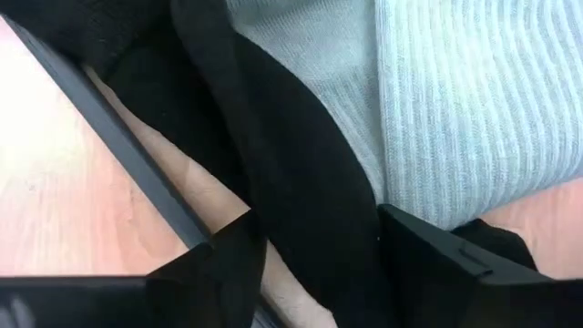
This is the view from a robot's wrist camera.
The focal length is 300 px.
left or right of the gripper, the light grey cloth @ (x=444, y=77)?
Right
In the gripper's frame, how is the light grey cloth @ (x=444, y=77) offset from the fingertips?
41 mm right / 49 mm up / 7 mm forward
